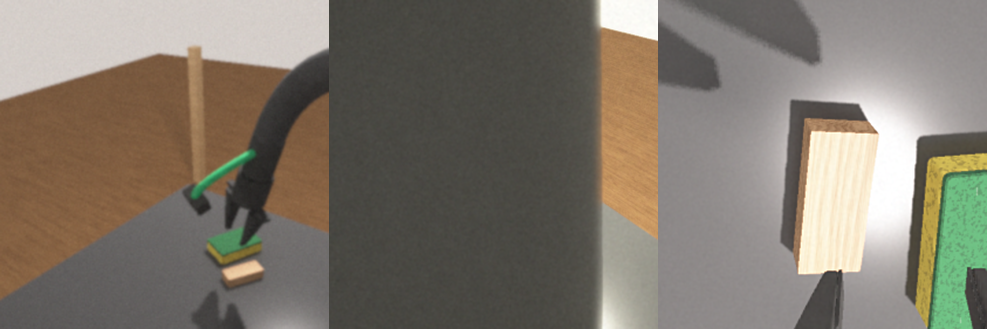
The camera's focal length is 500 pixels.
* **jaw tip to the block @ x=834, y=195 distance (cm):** 8.5
